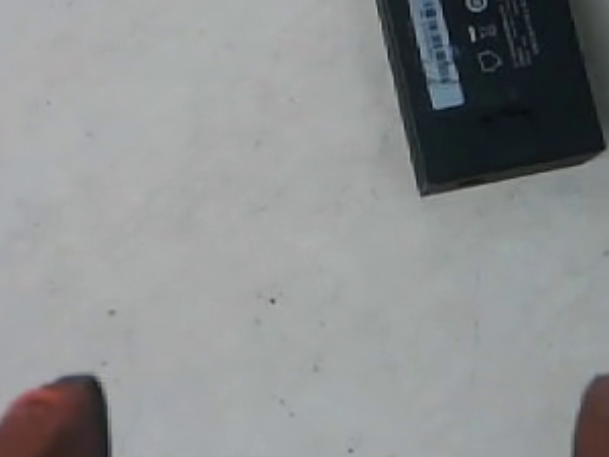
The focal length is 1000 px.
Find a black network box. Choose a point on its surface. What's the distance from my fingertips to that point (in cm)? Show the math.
Where the fingertips would meet: at (351, 446), depth ≈ 12.0 cm
Black network box: at (494, 92), depth ≈ 28.6 cm
Forward = object depth − fingertip depth = 28.6 − 12.0 = 16.6 cm
Right of the fingertips ≈ 4.3 cm
Down from the fingertips ≈ -5.7 cm
Distance = √(forward² + right² + down²) = √(16.6² + 4.3² + (-5.7)²) = 18.1 cm
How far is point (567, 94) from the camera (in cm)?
28.6
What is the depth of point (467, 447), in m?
0.290
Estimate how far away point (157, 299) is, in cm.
29.6
